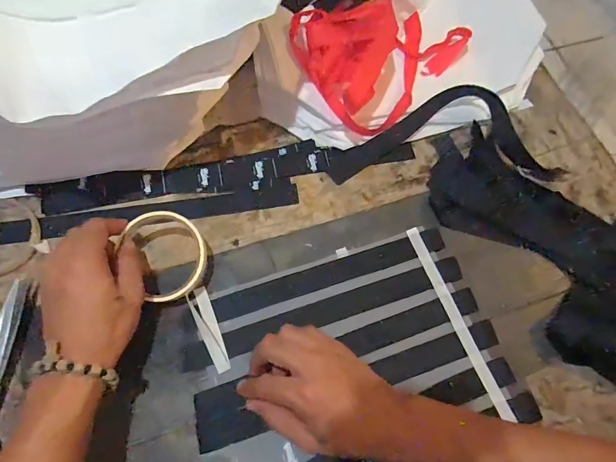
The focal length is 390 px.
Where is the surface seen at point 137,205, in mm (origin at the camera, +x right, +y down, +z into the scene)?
(-185, -27, 421)

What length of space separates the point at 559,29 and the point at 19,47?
3.965 feet

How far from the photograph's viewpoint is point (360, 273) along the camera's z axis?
42.3 cm

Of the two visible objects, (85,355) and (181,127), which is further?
(181,127)

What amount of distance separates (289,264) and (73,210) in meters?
0.236

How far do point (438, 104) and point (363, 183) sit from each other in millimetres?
128

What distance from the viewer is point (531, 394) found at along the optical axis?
1.208ft

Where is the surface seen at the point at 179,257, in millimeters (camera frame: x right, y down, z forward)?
(-139, 29, 416)

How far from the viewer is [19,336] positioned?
1.150 ft

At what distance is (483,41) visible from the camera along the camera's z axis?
0.499 metres

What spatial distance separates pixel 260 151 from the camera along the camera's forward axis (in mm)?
464

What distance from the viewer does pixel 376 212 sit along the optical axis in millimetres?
448

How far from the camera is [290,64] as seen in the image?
1.535ft

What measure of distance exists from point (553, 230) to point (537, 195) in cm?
4.2

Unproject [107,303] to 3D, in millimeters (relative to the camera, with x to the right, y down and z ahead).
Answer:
(-161, 59, 306)

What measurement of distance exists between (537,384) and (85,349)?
0.395 meters

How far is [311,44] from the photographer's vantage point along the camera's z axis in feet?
1.552

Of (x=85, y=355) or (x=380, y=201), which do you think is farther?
(x=380, y=201)

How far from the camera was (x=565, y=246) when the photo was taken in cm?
44.2

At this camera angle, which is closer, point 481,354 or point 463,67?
point 481,354

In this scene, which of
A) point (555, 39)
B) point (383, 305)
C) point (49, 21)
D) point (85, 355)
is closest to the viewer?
point (85, 355)

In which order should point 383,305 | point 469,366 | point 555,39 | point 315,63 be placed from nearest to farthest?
point 469,366 → point 383,305 → point 315,63 → point 555,39

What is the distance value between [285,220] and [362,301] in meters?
0.120
